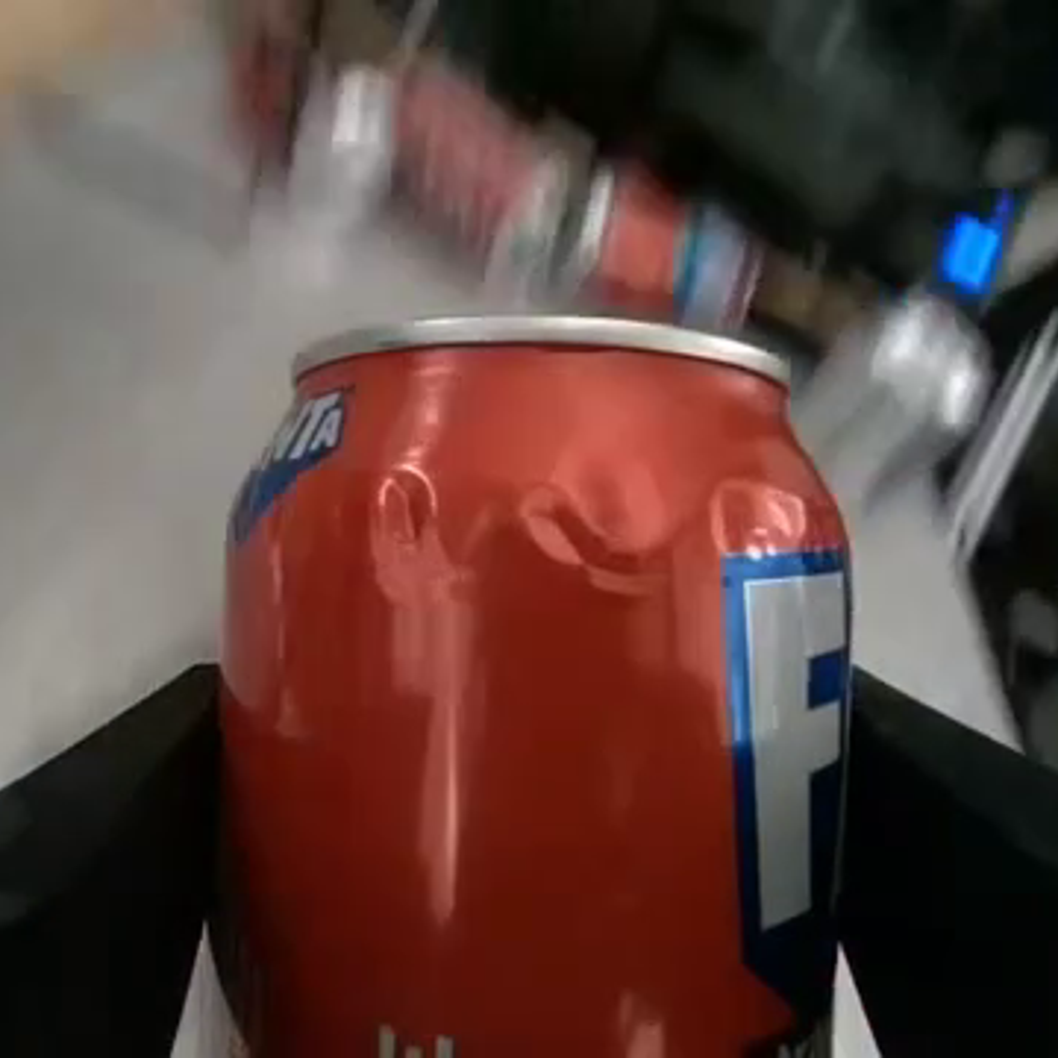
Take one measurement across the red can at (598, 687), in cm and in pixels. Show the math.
Real size ≈ 5.5 cm
Edge pixels: (221, 687), (847, 687)
Apparent size = 847 - 221 = 626 px
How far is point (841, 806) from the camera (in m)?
0.081
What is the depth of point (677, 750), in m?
0.073
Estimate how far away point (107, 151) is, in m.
0.481
